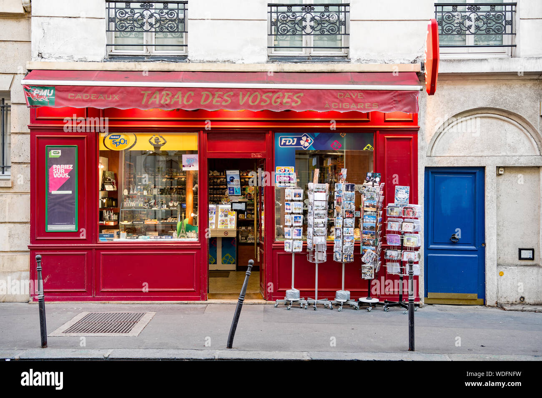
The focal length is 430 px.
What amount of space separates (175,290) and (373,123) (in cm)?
487

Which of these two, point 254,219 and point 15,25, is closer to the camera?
point 15,25

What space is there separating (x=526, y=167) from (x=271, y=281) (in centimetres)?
536

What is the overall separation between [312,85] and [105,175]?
4.25 meters

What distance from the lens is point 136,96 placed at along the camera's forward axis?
7258mm

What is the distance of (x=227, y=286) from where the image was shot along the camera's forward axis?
9414 millimetres

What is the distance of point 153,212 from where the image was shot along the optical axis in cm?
848

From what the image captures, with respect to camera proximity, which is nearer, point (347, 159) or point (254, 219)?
point (347, 159)

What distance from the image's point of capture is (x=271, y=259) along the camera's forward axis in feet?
27.0

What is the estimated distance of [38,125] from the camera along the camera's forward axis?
7.90 meters

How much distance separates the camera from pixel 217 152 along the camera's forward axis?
26.8ft

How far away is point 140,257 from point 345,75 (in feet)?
16.6

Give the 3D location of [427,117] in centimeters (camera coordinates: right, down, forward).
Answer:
(299, -156, 823)

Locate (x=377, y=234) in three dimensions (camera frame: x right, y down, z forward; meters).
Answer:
(1.94, 0.65, 7.85)

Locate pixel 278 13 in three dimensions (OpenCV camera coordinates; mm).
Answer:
(149, -3584, 8320)

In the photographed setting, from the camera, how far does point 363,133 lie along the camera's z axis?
325 inches

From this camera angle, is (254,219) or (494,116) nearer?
(494,116)

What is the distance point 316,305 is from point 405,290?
1826mm

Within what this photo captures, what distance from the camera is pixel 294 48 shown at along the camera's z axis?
27.6 ft

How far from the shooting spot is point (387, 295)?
816 centimetres

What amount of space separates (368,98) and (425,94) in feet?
5.15
